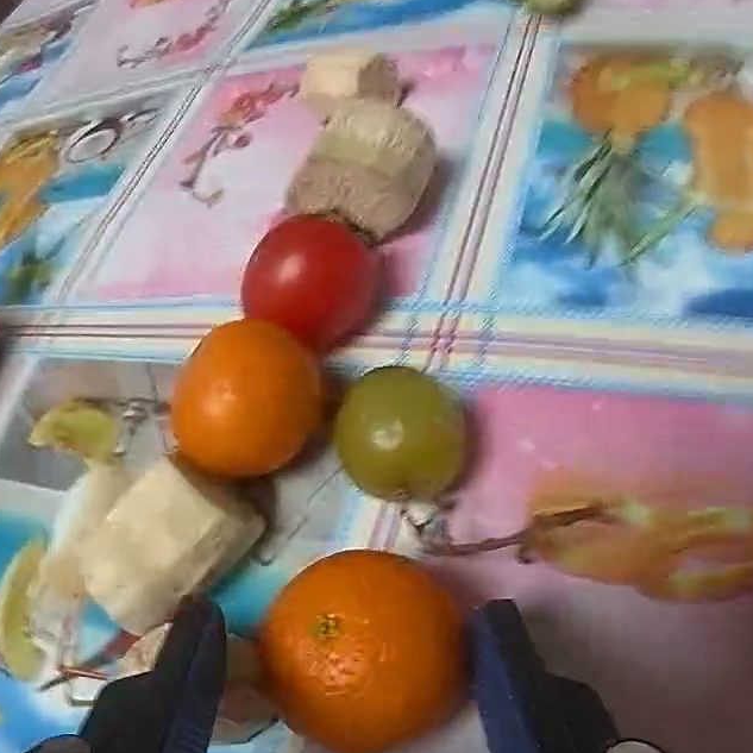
**To get the green fruit seen at 400,432 sharp after focusing on the small cube seen at 346,81, would the focus have to move closer in?**
yes

**Cropping away the lower part of the picture bit by bit, which of the tan roll or the red tomato seen at 311,283 is the last to remain?**
the tan roll

